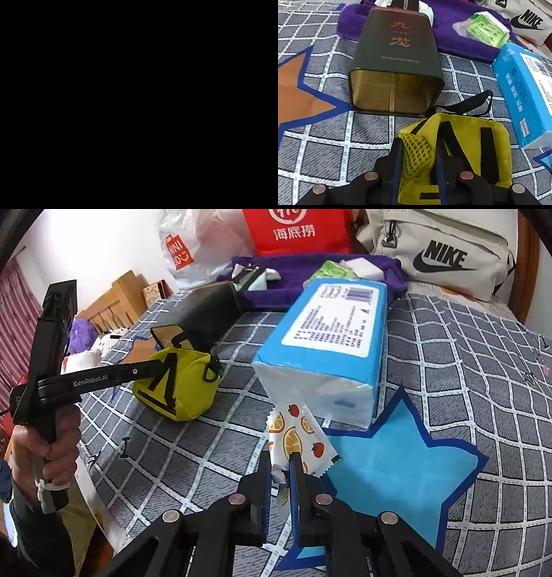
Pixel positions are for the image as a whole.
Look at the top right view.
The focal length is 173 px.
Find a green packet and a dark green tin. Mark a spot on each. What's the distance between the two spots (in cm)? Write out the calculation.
Green packet: pixel (487, 31), depth ≈ 28.4 cm
Dark green tin: pixel (395, 56), depth ≈ 13.8 cm
Offset across the image ≈ 17.5 cm
Depth offset = 28.4 − 13.8 = 14.6 cm
Distance = √(offset across the image² + depth offset²) = √(17.5² + 14.6²) = 22.8 cm
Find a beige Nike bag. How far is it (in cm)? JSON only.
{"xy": [518, 9], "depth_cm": 37.2}
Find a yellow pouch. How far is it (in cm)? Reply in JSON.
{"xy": [465, 146], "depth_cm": 13.7}
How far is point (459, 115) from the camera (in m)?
0.141
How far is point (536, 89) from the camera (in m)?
0.183
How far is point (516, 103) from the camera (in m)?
0.210
